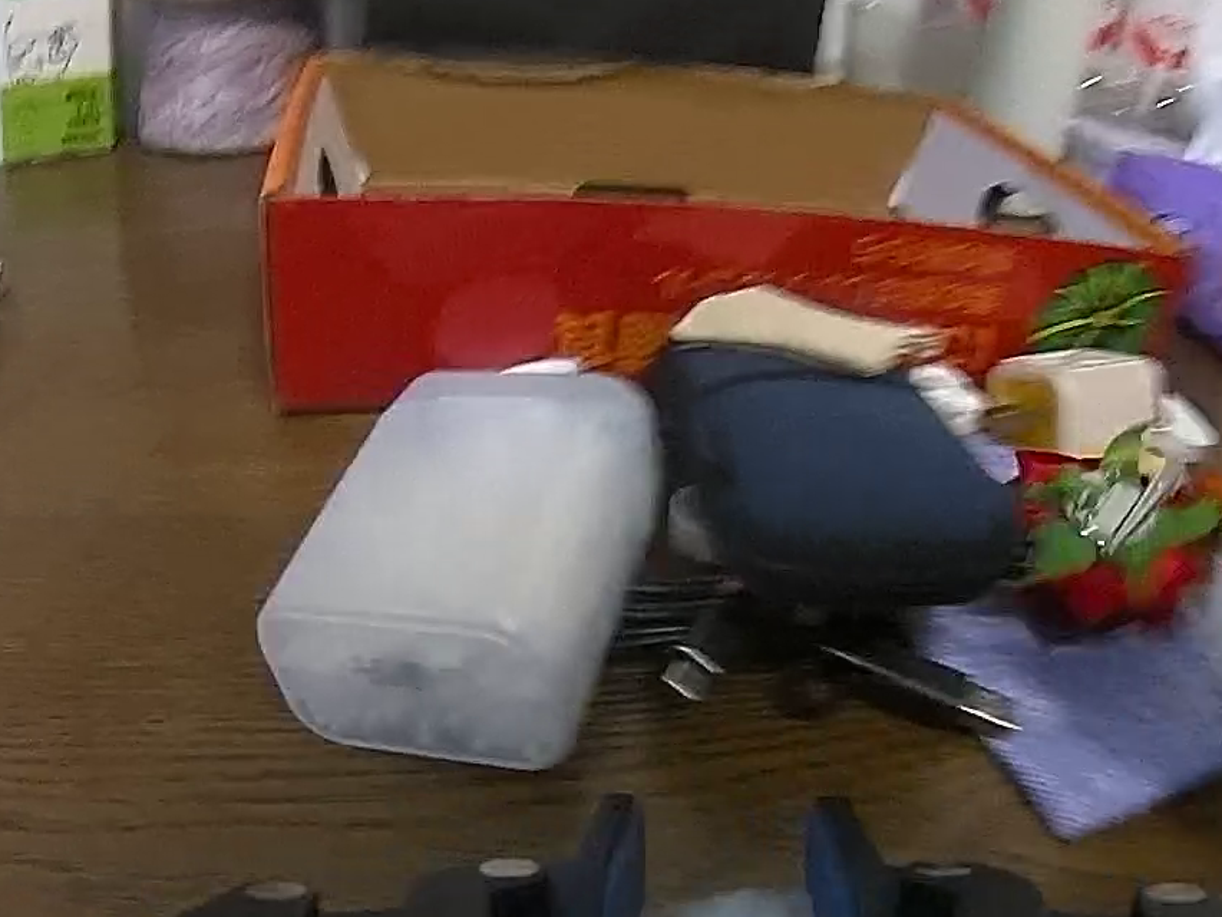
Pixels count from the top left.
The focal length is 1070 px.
<question>How broad is the translucent plastic container?</question>
<answer>2.5 inches</answer>
<question>The red box at x=446, y=215 from the translucent plastic container at x=446, y=603, distance?</question>
<answer>5.8 inches</answer>
